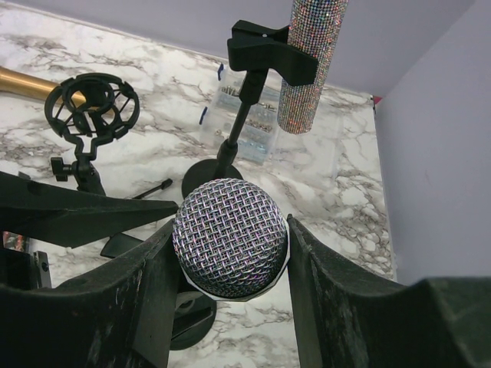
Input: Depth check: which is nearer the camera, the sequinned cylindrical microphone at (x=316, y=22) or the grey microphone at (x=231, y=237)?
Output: The grey microphone is nearer.
